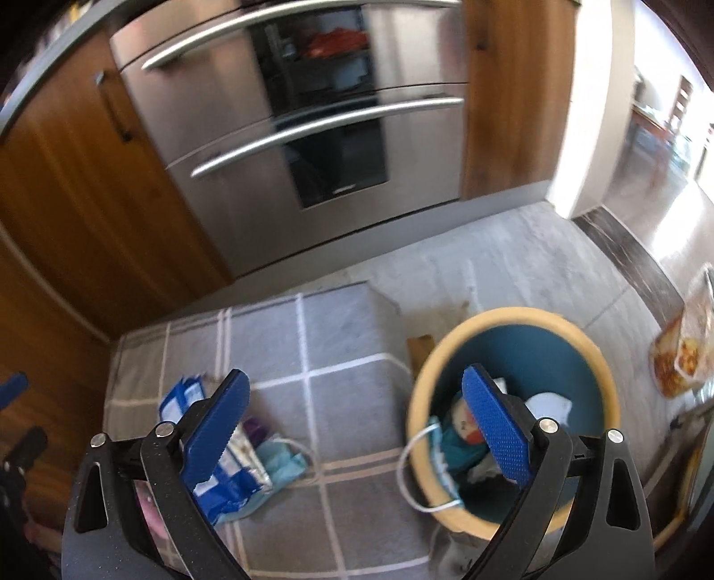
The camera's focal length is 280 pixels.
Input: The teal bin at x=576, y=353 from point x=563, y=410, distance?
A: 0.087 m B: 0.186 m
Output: A
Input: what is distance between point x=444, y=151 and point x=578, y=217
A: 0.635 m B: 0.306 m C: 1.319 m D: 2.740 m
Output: A
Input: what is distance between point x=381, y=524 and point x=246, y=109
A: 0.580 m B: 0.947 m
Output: A
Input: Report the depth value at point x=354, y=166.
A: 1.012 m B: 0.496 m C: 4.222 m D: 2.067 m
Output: B
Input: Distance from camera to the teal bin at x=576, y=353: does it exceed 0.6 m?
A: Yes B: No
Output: B
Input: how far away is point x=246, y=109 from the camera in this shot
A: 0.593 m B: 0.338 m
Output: B
